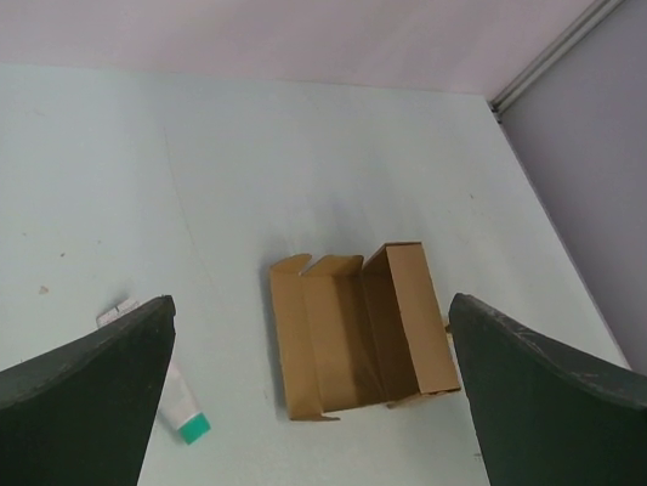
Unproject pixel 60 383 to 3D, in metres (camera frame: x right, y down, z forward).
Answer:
(-0.047, 0.025, 0.083)

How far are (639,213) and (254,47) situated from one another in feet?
2.286

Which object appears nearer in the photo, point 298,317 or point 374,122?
point 298,317

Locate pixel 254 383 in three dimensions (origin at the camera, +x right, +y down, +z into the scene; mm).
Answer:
(-78, 157, 530)

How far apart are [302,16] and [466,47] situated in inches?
13.08

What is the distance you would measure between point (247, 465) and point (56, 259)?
0.975ft

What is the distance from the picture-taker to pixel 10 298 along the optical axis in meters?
0.466

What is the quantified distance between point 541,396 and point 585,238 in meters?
0.929

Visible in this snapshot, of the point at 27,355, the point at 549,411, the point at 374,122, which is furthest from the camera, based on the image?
the point at 374,122

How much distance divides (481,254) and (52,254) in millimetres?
613

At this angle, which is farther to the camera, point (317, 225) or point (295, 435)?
point (317, 225)

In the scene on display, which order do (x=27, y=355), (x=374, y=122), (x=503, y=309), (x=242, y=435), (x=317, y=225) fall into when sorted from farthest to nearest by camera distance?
(x=374, y=122) > (x=503, y=309) > (x=317, y=225) > (x=242, y=435) > (x=27, y=355)

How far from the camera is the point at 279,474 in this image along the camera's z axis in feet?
1.634

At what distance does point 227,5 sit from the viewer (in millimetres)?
589

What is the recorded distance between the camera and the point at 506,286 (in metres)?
0.769

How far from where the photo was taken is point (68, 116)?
1.909ft

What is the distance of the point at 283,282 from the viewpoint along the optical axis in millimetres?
598

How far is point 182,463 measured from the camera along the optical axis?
46.4cm

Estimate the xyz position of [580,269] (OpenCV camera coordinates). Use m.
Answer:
(0.493, 0.050, 0.912)

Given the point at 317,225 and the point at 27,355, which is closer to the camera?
the point at 27,355

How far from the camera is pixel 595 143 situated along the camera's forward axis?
866 mm

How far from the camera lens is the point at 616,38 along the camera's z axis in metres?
0.817
